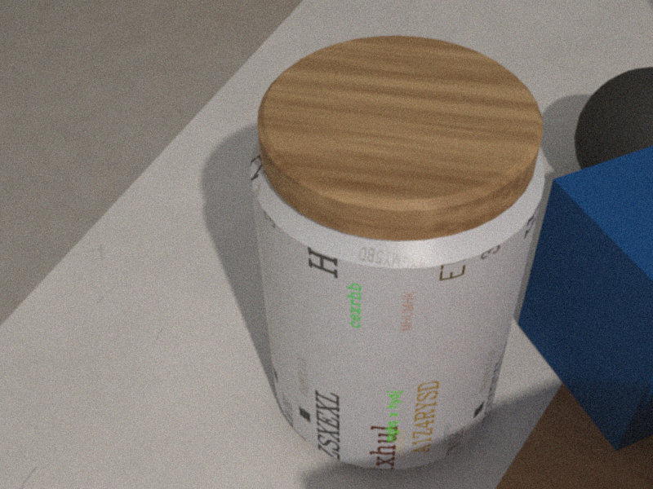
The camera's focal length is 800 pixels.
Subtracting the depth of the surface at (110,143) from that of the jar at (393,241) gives -149.2 centimeters.
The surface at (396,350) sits 24.1 centimeters from the camera.
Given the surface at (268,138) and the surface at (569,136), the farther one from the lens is the surface at (569,136).
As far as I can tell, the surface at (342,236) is 21.8 centimeters from the camera.
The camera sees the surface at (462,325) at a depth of 24.0 centimeters.
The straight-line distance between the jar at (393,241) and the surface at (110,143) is 158.2 centimeters.
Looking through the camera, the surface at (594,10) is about 52.9 centimeters away.
